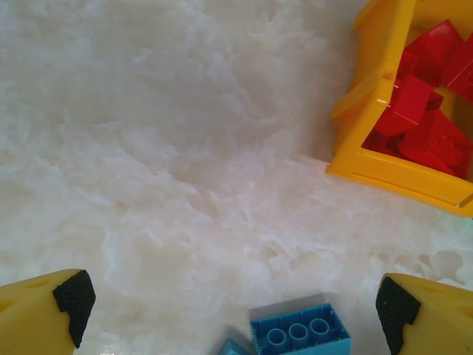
Could you tell me the side and height adjustment to line the gripper up with the blue brick @ (314, 330)? Measure in millimetres. 57 millimetres to the right / 113 millimetres down
Could you tell me the side and height adjustment to line the gripper up with the red lego @ (436, 144)? Measure in millimetres. 140 millimetres to the right / 7 millimetres up
With 50 millimetres more along my pointing direction, would I still be short of the red lego @ (436, 144)? Write 1 for yes and 0 for no. 1
